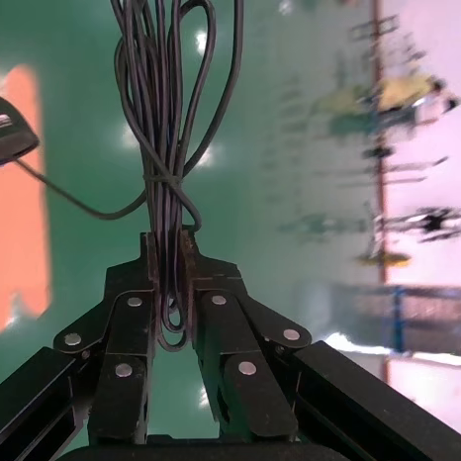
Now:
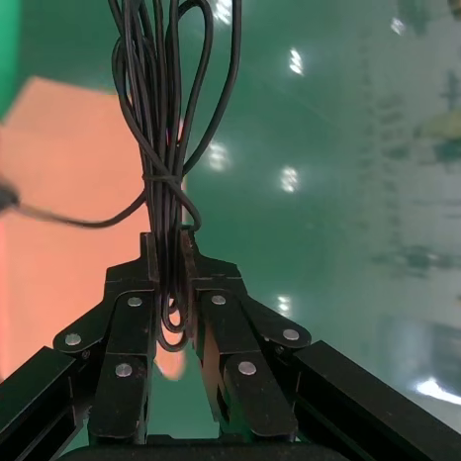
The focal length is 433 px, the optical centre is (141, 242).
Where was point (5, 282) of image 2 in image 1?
out of view
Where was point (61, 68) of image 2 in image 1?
out of view
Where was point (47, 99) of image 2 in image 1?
out of view
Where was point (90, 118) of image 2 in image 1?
out of view
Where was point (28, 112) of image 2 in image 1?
out of view
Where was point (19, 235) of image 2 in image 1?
out of view
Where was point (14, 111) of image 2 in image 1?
out of view
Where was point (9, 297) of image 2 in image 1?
out of view
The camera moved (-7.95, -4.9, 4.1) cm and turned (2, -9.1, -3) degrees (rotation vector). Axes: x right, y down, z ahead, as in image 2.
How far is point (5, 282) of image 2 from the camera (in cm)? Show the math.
Match in image 1: out of view, so can't triangulate
Depth ≈ 39.0 cm
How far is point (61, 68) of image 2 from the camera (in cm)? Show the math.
Match in image 1: out of view, so can't triangulate
Depth ≈ 49.1 cm
